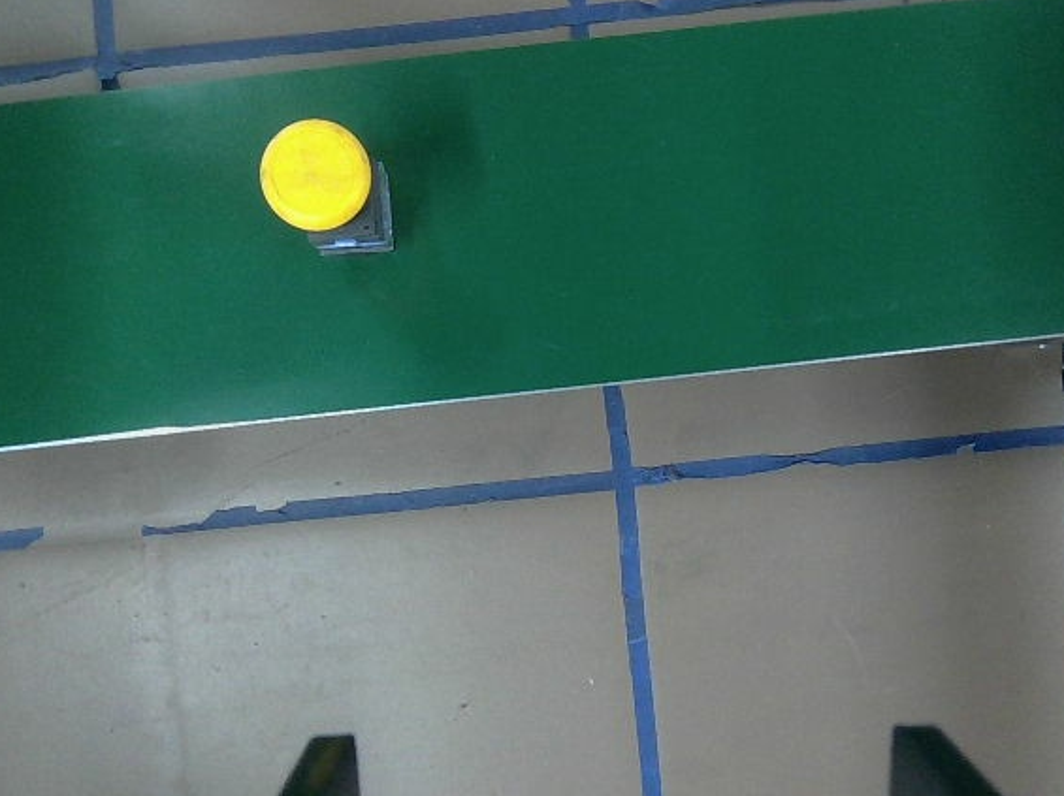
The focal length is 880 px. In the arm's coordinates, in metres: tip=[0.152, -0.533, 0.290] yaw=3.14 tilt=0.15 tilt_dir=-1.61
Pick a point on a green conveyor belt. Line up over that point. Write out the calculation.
Green conveyor belt: at (899, 179)
Where the gripper would land: (577, 570)
Error right in the image ≈ 0.142 m
Error up in the image ≈ 0.174 m
Image right, in the arm's axes = (cos(yaw), sin(yaw)) = (cos(3.14), sin(3.14)) = (-1.000, 0.002)
Image up, in the arm's axes = (-sin(yaw), cos(yaw)) = (-0.002, -1.000)
Move = error right * image right + error up * image up = 0.142 * (-1.000, 0.002) + 0.174 * (-0.002, -1.000) = (-0.142, -0.174) m
New position = tip + move = (0.152, -0.533) + (-0.142, -0.174) = (0.010, -0.707) m
Distance to move = sqrt((-0.142)^2 + (-0.174)^2) = 0.225 m
Lined up before the move (within 0.02 m)? 0.225 >= 0.02, so no
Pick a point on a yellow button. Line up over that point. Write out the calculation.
Yellow button: at (317, 175)
Where the gripper would land: (577, 570)
Error right in the image ≈ -0.095 m
Error up in the image ≈ 0.162 m
Image right, in the arm's axes = (cos(yaw), sin(yaw)) = (cos(3.14), sin(3.14)) = (-1.000, 0.002)
Image up, in the arm's axes = (-sin(yaw), cos(yaw)) = (-0.002, -1.000)
Move = error right * image right + error up * image up = -0.095 * (-1.000, 0.002) + 0.162 * (-0.002, -1.000) = (0.095, -0.162) m
New position = tip + move = (0.152, -0.533) + (0.095, -0.162) = (0.247, -0.695) m
Distance to move = sqrt(0.095^2 + (-0.162)^2) = 0.188 m
Lined up before the move (within 0.02 m)? 0.188 >= 0.02, so no
